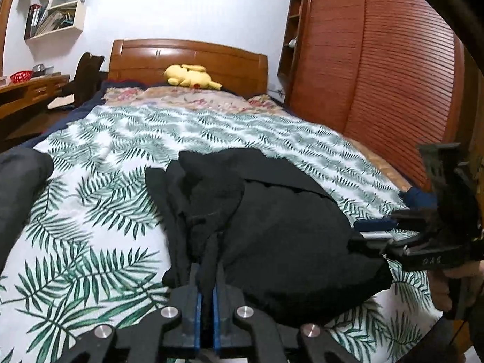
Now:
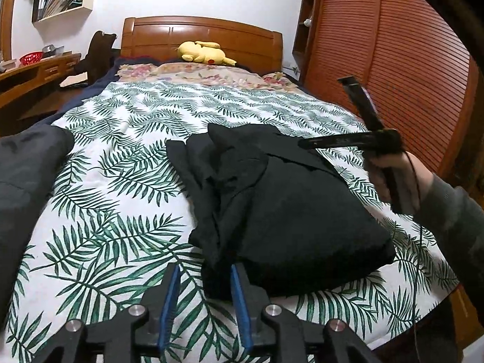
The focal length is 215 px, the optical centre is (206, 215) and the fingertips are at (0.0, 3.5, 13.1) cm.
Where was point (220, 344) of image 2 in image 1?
out of view
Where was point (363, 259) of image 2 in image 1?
[356, 285]
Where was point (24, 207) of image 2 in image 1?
out of view
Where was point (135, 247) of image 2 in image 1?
[107, 285]
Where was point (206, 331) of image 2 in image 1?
out of view
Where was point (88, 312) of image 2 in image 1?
[57, 354]
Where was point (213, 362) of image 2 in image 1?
out of view
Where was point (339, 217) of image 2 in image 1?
[326, 241]
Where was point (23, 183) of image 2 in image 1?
out of view
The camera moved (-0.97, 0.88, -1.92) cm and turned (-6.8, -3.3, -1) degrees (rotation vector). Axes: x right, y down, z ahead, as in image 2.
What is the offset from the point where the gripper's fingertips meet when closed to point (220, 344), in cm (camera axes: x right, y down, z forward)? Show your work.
In image 1: out of view, so can't triangulate
Depth by eye: about 13.9 cm
Right of the camera: about 1.0 cm
Down from the camera: about 9.6 cm
Offset = (right, down, depth) - fingertips = (1.0, 9.6, 13.9) - (0.0, 3.5, 13.1) = (1.0, 6.1, 0.8) cm
Would the fingertips close on that exact spot? no
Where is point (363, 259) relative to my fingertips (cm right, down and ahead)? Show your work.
In image 1: (356, 285)
Lens distortion: too large to triangulate
Depth by eye: about 16.1 cm
Right of the camera: about 14.9 cm
Down from the camera: about 4.2 cm
Offset = (right, down, depth) - fingertips = (14.9, 4.2, 16.1) - (0.0, 3.5, 13.1) = (14.9, 0.7, 3.0) cm
Would the fingertips close on that exact spot? no
